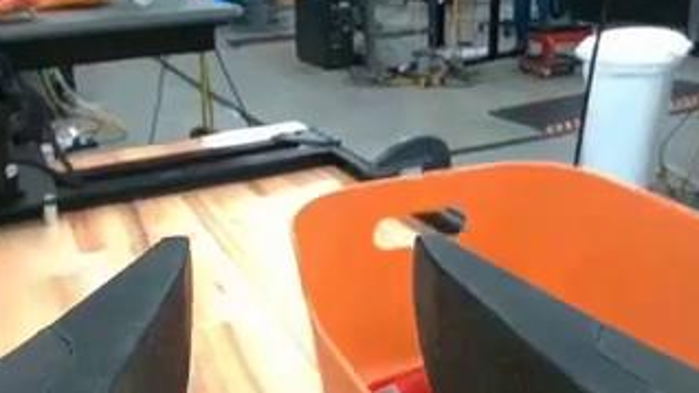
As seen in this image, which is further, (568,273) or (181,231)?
(181,231)

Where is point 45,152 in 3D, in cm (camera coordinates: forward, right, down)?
(71.6, -32.4, -4.6)

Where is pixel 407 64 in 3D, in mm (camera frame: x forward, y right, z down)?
(4565, 354, -843)

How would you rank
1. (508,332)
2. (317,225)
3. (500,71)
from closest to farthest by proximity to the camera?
(508,332), (317,225), (500,71)

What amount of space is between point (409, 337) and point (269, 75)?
4.338m

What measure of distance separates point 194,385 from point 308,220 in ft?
0.440

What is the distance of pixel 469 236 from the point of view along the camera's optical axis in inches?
17.62

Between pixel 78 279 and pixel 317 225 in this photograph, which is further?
pixel 78 279

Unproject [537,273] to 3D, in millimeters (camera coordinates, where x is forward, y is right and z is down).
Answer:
(455, 111, 45)

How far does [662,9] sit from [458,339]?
17.802 ft

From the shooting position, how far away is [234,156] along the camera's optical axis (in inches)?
31.71

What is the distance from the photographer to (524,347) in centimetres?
7.7

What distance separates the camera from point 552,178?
445 millimetres

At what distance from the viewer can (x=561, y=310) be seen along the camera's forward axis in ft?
0.275

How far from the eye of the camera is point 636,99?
2597 millimetres

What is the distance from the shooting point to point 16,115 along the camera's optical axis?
674 mm

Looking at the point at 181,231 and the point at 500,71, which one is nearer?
the point at 181,231

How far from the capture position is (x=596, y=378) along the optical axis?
6.8cm

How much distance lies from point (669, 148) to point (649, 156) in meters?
0.678

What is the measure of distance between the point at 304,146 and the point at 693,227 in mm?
501

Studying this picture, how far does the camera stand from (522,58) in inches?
184.75

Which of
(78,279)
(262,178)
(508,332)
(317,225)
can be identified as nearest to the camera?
(508,332)

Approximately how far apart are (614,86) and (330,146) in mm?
2039
